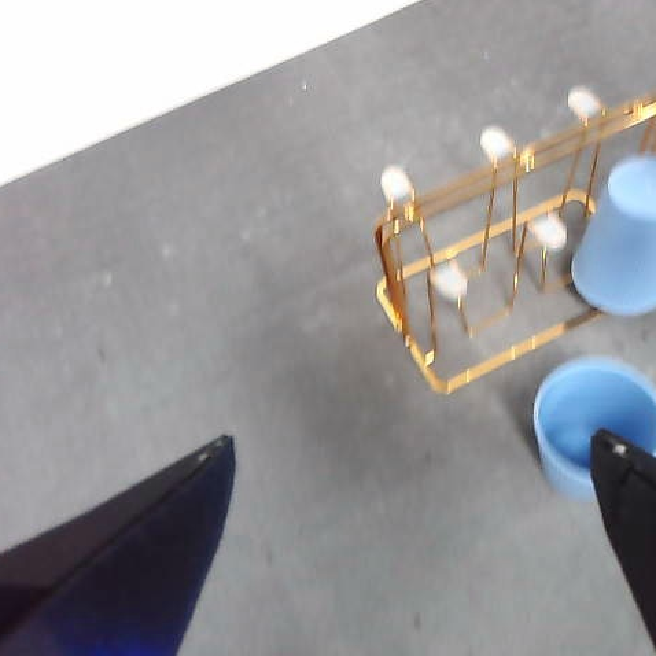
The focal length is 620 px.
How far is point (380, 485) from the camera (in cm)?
51.0
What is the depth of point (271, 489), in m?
0.517
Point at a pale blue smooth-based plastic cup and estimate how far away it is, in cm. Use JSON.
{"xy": [590, 394], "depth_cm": 45.0}
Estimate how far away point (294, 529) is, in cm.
50.0
